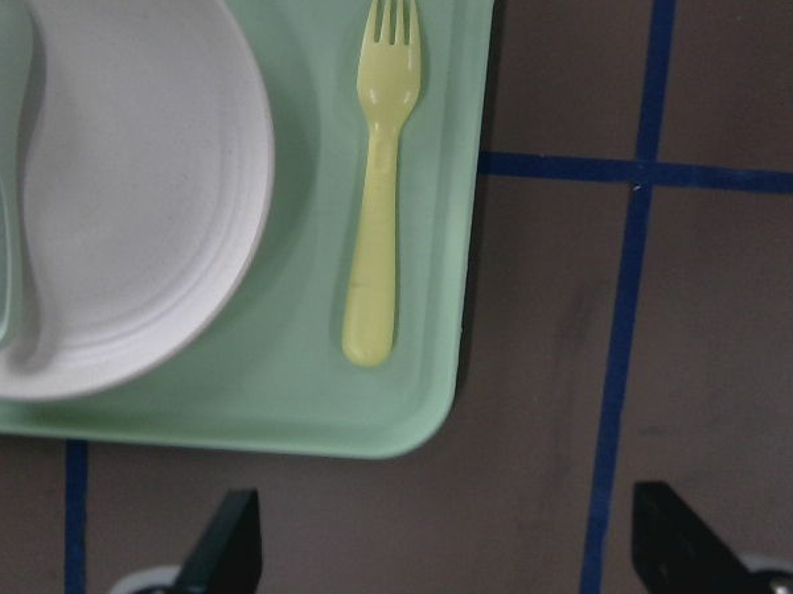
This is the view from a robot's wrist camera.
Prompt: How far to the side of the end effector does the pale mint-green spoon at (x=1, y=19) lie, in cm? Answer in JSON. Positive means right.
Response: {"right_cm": -17.1}

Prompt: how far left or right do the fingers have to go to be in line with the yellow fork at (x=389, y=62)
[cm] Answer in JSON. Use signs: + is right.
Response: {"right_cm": -1.6}

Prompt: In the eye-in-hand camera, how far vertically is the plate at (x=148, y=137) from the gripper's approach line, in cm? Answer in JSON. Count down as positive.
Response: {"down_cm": -10.7}

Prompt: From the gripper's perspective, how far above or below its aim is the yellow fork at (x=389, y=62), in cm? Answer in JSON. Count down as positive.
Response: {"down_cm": -13.7}

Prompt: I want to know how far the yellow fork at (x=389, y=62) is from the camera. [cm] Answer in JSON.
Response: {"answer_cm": 25.4}

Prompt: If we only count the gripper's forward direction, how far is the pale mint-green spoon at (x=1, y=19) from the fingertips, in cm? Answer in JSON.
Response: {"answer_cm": 9.9}

